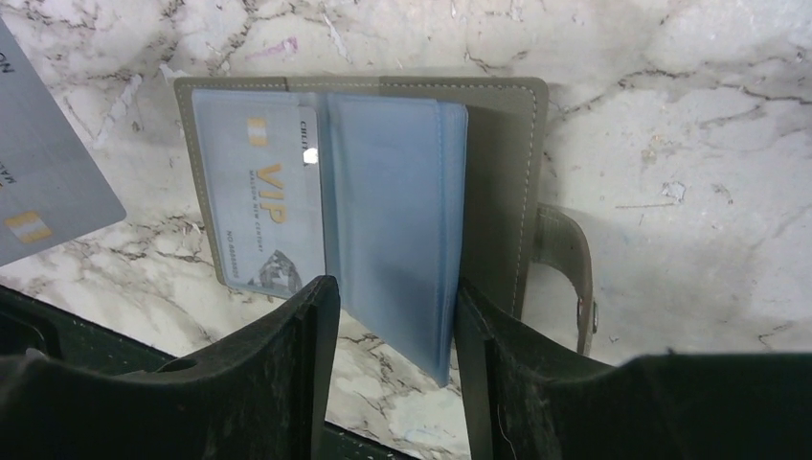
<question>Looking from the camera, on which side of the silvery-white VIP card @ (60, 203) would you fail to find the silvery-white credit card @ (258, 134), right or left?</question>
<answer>left</answer>
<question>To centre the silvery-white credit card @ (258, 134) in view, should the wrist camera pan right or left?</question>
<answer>left</answer>
